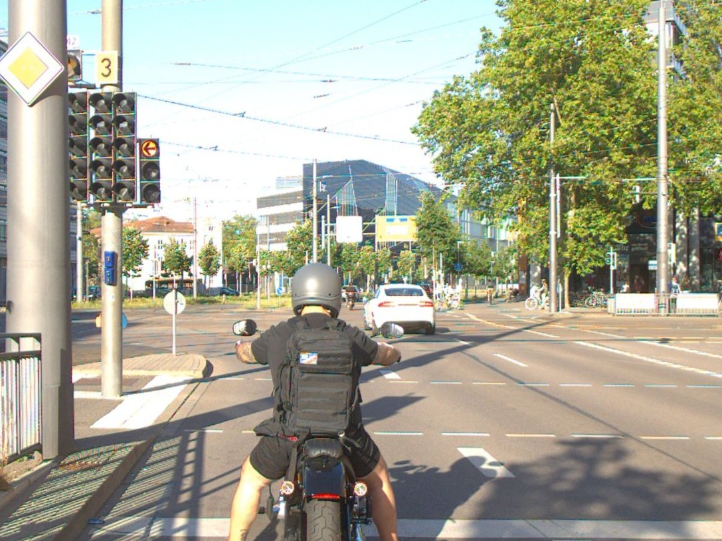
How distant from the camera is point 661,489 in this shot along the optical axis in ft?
27.0

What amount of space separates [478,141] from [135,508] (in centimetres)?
5697

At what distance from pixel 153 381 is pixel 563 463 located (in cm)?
829

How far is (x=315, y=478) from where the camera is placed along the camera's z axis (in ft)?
15.5

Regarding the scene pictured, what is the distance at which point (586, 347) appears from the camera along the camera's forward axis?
26.0m

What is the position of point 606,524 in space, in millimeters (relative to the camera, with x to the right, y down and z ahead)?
(1591, 1573, 7040)

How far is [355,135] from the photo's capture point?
101ft

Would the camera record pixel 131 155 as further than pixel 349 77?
No

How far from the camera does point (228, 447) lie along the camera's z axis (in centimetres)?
986

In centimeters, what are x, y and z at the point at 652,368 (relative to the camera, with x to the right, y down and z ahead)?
(543, 174, 2030)

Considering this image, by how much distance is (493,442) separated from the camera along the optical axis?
34.7 feet

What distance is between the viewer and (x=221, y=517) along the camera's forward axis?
14.1 meters

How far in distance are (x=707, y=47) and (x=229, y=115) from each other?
46.2 meters

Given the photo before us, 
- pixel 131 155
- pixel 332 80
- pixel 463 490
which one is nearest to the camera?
pixel 463 490

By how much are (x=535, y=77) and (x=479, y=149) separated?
24.4ft

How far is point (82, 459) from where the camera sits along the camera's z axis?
8.41 meters

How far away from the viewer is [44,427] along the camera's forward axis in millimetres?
8213

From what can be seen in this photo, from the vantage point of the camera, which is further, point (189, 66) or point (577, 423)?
point (189, 66)

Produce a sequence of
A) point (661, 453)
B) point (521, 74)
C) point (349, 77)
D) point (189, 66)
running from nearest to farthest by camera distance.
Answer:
point (661, 453)
point (189, 66)
point (349, 77)
point (521, 74)

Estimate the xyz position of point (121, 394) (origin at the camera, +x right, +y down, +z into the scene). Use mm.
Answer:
(-3110, 1539, 13762)

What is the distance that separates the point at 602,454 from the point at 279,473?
5262mm

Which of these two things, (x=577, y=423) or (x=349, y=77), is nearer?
(x=577, y=423)

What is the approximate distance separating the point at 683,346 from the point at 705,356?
120 inches
